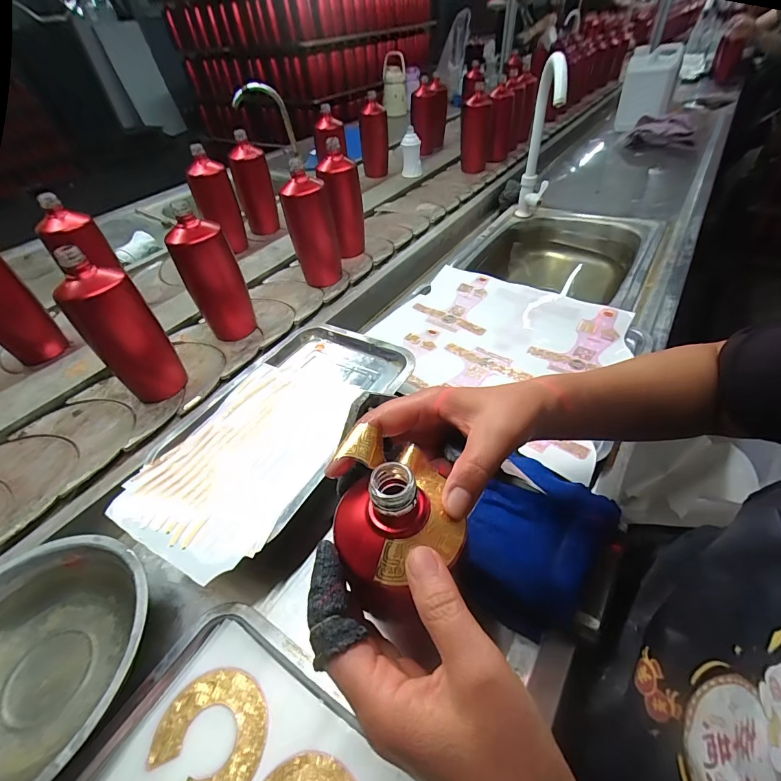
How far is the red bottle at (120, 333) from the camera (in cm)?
49.8
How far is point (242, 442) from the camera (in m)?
0.44
